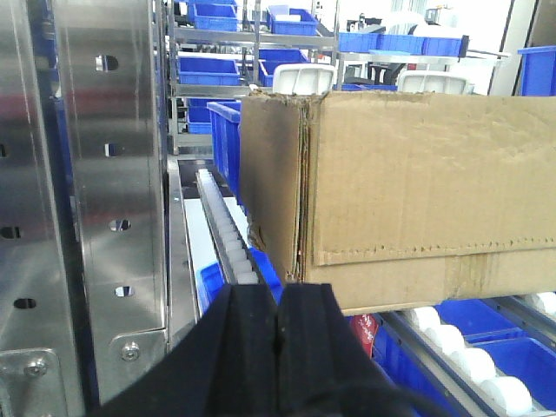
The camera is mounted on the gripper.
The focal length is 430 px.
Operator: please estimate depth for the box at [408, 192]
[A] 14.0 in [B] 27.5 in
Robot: [A] 14.0 in
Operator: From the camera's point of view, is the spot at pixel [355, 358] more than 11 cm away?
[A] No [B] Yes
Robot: [A] No
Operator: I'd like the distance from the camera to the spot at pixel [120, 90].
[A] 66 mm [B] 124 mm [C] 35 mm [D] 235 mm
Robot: [D] 235 mm
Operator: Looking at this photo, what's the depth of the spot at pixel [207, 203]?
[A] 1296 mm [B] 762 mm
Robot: [B] 762 mm
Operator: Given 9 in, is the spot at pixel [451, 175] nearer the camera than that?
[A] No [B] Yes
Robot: [A] No
